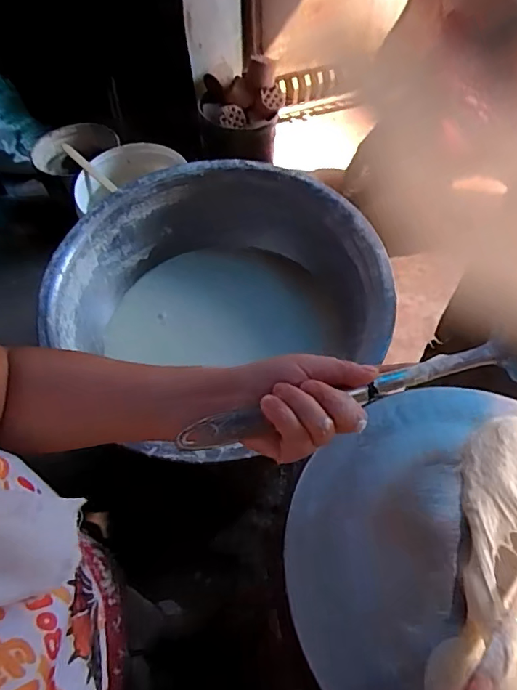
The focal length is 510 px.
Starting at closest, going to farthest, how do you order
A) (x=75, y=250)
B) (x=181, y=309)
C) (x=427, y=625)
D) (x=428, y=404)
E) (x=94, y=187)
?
(x=427, y=625), (x=428, y=404), (x=75, y=250), (x=181, y=309), (x=94, y=187)

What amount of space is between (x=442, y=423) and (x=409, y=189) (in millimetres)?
1613

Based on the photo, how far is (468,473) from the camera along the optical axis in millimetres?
532

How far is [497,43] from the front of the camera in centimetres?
152.3

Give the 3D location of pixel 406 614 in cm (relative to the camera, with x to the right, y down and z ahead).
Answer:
(13.5, 24.6, 46.0)

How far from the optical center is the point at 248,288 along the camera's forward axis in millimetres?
1034

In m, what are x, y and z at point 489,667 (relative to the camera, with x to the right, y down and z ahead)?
(0.186, 0.260, 0.408)

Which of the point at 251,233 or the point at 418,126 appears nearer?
the point at 251,233

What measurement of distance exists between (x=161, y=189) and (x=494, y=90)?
1.269 metres

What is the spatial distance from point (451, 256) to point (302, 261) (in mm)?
1105

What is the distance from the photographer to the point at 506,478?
0.517 meters

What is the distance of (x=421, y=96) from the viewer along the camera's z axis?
6.173ft

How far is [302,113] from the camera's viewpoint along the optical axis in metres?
2.472

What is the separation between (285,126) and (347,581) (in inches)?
97.51

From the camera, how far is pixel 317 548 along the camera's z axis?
0.504 meters

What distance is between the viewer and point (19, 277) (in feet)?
7.060

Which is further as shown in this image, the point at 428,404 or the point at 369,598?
the point at 428,404

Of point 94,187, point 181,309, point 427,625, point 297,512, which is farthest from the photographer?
point 94,187

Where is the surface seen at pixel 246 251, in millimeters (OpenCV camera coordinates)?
(-25, -195, 1055)

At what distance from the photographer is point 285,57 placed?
2204 millimetres

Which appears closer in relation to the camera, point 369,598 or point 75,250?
point 369,598

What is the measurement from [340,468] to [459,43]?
5.278 ft

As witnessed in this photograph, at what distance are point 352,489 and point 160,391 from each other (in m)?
0.255
